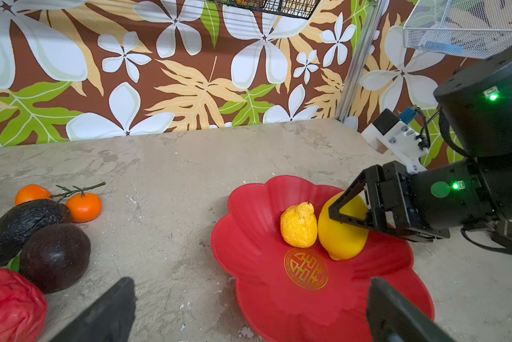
> To pass between the wrinkled yellow fruit at [298, 219] and the dark round fruit at [56, 252] without going around either, which side of the wrinkled yellow fruit at [298, 219] should the fingers skim past, left or right?
left
> Which direction, left or right in the image, do you nudge the wrinkled yellow fruit at [298, 219] to move it farther from the dark round fruit at [56, 252]?
right
> If you covered the left half of this photo with your hand, would most of the lemon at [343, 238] still be visible?
yes
> To back off from the lemon, should the gripper head right or left in the camera's view?
left
